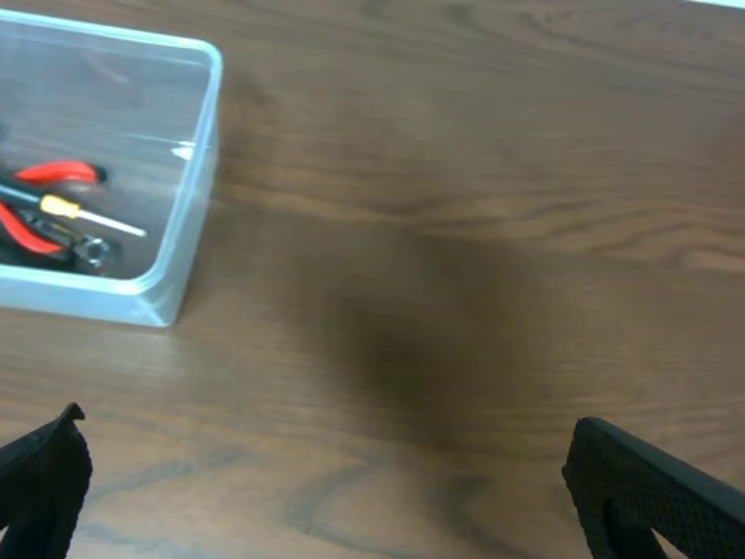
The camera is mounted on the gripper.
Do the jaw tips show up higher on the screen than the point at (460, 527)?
Yes.
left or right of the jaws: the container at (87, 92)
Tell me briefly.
Should be left.
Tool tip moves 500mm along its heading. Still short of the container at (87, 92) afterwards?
no
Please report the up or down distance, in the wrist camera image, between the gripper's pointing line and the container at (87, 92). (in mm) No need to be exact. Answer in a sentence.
Jog 41mm up.
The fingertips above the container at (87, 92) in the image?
No.
